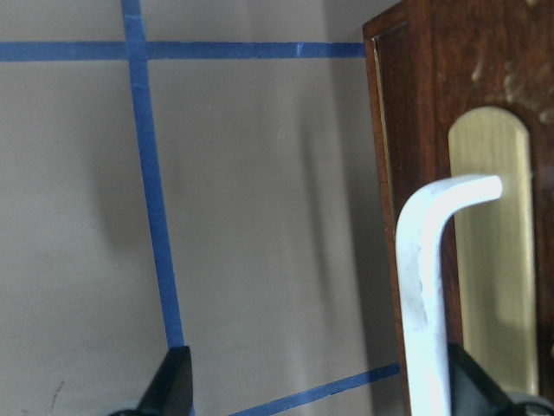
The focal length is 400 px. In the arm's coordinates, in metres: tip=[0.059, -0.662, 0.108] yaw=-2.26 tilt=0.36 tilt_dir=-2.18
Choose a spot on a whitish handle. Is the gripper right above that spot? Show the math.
Whitish handle: at (426, 212)
Going straight down, the gripper lands at: (239, 285)
Offset right in the image ≈ 0.031 m
Offset up in the image ≈ 0.057 m
Image right, in the arm's axes = (cos(yaw), sin(yaw)) = (cos(-2.26), sin(-2.26)) = (-0.636, -0.772)
Image up, in the arm's axes = (-sin(yaw), cos(yaw)) = (0.772, -0.636)
Move = offset right × image right + offset up × image up = 0.031 × (-0.636, -0.772) + 0.057 × (0.772, -0.636) = (0.024, -0.060) m
Target = tip + move = (0.059, -0.662) + (0.024, -0.060) = (0.083, -0.722) m
Distance to move = √(0.024² + (-0.060)²) = 0.065 m
Lined up (within 0.02 m)? 0.065 ≥ 0.02, so no
